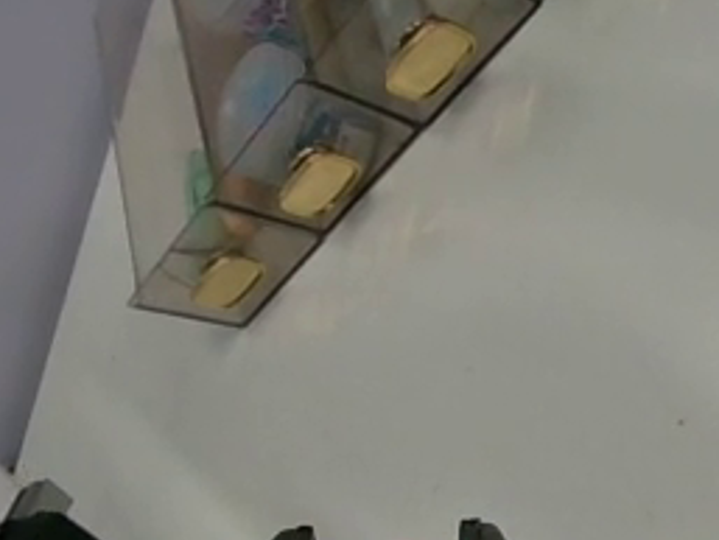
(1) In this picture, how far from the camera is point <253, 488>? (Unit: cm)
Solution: about 55 centimeters
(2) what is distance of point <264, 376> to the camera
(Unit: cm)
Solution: about 56 centimeters
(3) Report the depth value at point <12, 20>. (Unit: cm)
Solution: about 75 centimeters
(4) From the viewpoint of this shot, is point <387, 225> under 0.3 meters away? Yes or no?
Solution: no
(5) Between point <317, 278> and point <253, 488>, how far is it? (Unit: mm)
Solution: about 109 millimeters
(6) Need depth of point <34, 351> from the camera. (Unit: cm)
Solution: about 82 centimeters
